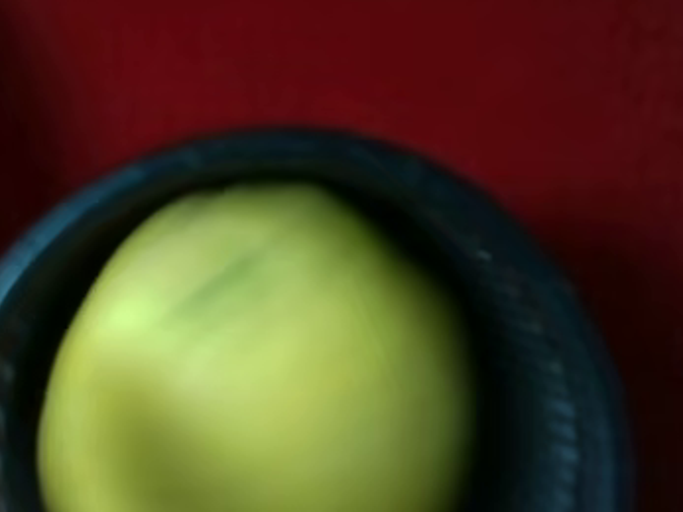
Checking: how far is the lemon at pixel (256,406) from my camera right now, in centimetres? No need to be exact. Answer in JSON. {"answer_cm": 15}
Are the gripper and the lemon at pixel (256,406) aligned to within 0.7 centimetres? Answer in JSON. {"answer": false}
